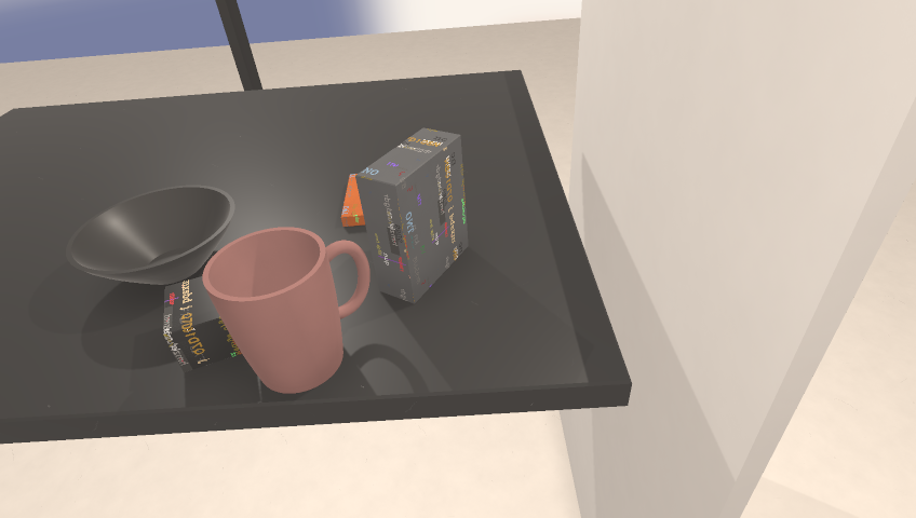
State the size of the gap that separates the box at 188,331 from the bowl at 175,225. 0.022 m
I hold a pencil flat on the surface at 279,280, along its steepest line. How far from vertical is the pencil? 4°
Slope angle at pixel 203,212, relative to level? 48°
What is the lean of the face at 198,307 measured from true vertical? 90°
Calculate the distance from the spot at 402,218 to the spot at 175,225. 0.292 m
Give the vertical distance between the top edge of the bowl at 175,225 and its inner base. 0.048 m
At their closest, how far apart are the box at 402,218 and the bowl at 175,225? 0.147 m
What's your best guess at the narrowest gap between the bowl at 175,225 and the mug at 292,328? 0.095 m
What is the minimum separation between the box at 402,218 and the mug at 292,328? 0.024 m
